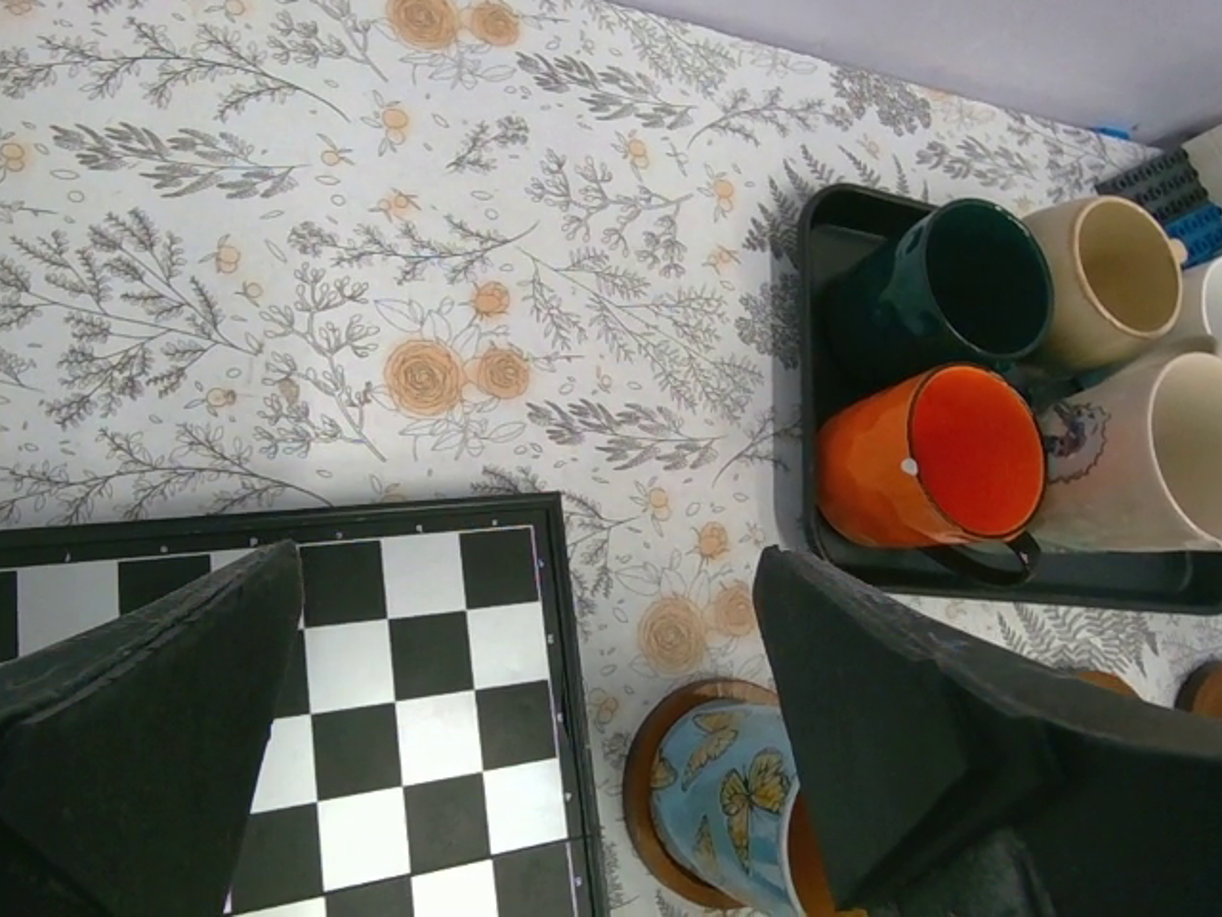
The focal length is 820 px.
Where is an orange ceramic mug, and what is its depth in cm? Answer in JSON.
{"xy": [909, 467], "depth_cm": 38.8}
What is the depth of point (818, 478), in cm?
45.4
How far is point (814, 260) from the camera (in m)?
0.496
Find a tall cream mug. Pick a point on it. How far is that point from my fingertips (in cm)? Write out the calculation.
Where the fingertips would meet: at (528, 571), depth ≈ 14.9 cm
Tall cream mug: at (1163, 495), depth ≈ 36.3 cm
Forward = object depth - fingertip depth = 36.3 - 14.9 = 21.4 cm
Right of the fingertips ≈ 28.1 cm
Down from the fingertips ≈ -0.6 cm
Distance = √(forward² + right² + down²) = √(21.4² + 28.1² + (-0.6)²) = 35.3 cm
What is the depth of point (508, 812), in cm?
36.1
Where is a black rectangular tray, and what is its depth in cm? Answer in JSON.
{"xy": [1175, 581], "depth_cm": 54.6}
